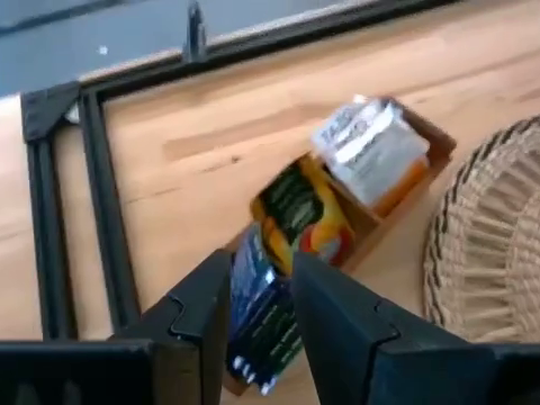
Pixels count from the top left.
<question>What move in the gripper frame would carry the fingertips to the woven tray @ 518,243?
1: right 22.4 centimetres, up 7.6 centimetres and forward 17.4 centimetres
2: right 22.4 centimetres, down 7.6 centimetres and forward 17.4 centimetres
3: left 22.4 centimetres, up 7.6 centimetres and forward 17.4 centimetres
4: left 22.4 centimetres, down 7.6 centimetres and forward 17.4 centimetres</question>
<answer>2</answer>
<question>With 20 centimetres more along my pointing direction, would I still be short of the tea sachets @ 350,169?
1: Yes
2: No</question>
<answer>2</answer>
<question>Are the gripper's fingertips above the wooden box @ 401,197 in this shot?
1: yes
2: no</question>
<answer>2</answer>
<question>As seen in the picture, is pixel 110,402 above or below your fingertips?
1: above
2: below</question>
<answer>2</answer>
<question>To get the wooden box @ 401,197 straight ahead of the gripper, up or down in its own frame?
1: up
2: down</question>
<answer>2</answer>
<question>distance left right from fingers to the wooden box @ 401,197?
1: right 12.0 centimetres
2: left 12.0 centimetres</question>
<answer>1</answer>
